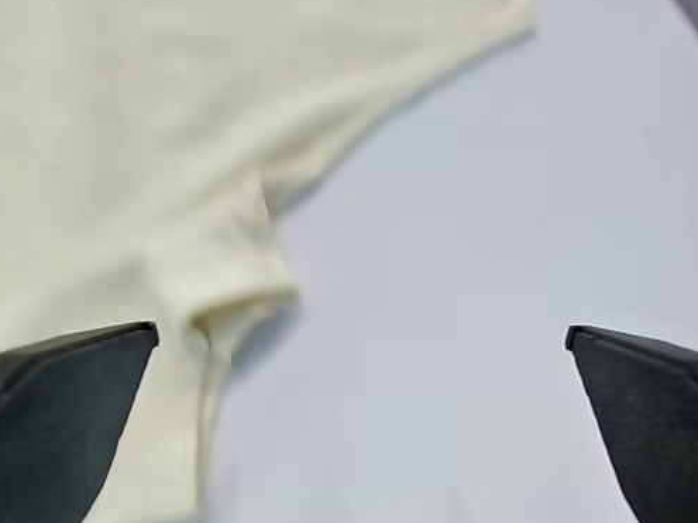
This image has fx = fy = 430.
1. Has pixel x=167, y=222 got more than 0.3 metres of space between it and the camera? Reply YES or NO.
NO.
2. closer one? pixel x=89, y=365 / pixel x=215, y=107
pixel x=89, y=365
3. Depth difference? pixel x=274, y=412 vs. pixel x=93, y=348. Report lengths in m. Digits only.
0.09
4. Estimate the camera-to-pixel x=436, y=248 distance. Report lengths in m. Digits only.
0.22
